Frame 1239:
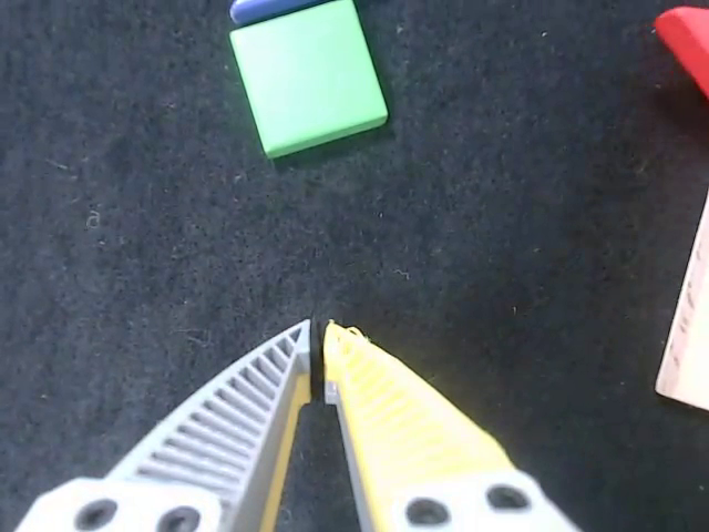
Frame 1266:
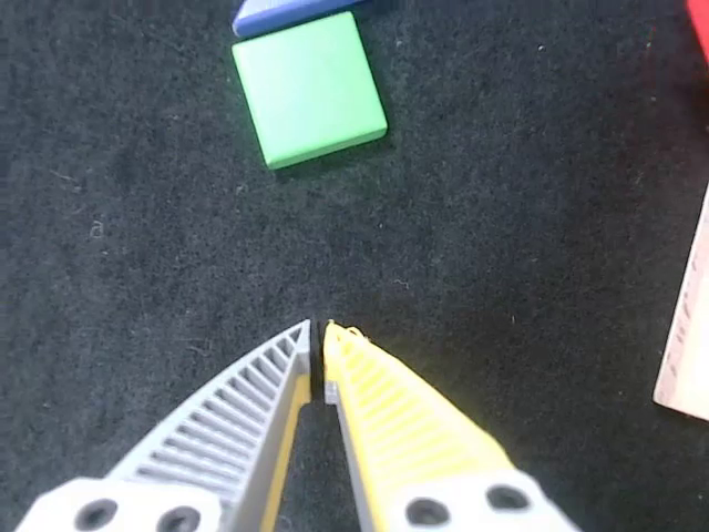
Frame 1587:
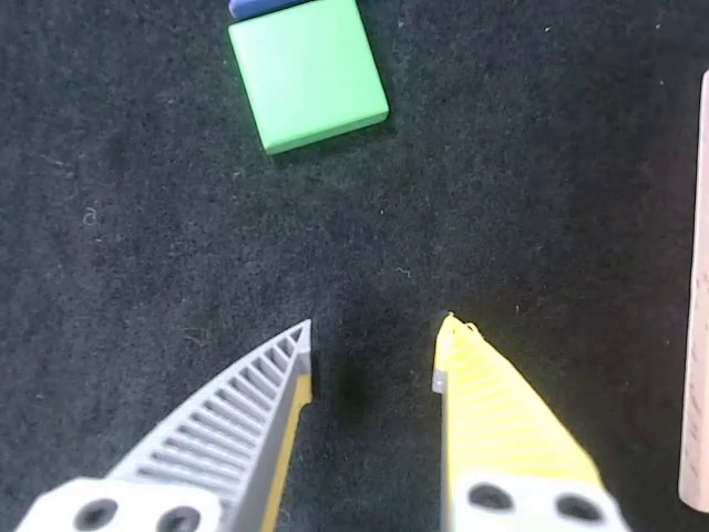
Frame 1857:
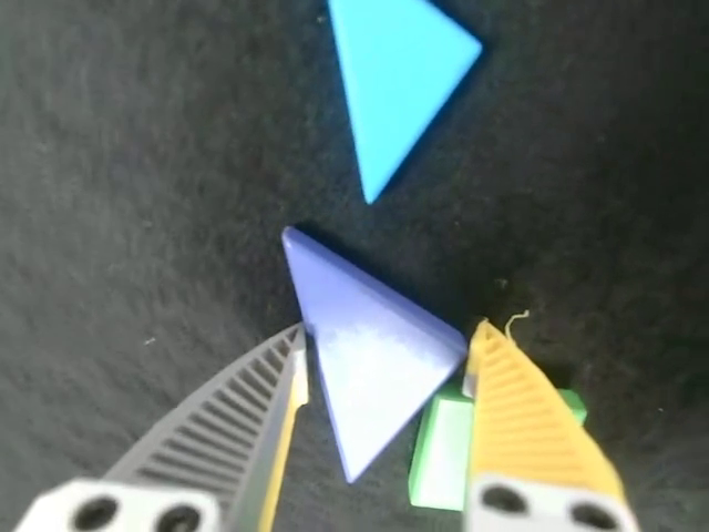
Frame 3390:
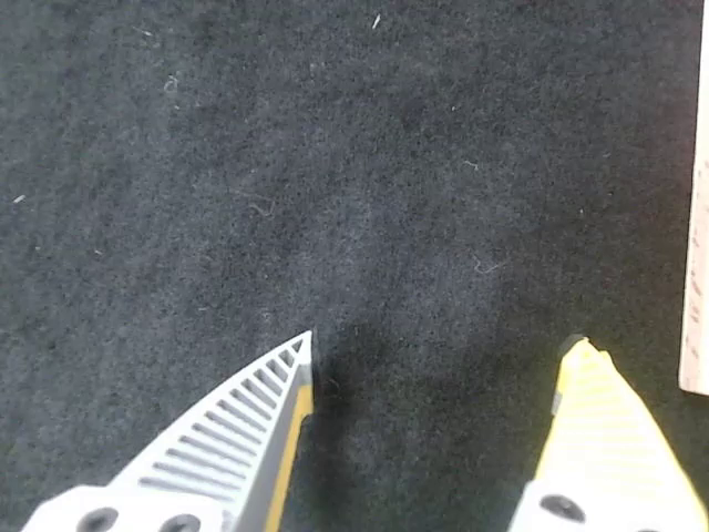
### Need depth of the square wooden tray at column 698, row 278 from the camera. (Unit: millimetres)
144mm.

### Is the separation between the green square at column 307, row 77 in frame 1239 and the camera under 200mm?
Yes.

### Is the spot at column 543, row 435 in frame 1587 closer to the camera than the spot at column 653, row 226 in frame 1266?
Yes.

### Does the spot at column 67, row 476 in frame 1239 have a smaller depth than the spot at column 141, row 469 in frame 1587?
No.

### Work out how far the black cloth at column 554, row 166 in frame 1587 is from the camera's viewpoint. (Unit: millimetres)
155mm.

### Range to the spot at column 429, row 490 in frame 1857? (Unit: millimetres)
124mm.

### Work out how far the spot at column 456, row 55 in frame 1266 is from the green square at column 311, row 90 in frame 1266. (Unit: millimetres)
50mm.

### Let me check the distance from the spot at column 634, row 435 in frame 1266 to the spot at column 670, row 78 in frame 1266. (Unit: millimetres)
112mm.

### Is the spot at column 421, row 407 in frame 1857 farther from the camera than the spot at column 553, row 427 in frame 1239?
No.

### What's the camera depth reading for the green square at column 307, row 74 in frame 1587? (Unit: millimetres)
148mm.

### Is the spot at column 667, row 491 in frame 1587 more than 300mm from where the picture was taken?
No.

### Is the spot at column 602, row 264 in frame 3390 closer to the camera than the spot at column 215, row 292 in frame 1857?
No.

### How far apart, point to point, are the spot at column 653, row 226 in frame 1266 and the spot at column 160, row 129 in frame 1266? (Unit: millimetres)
160mm.

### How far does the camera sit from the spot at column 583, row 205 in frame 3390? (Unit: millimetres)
150mm.

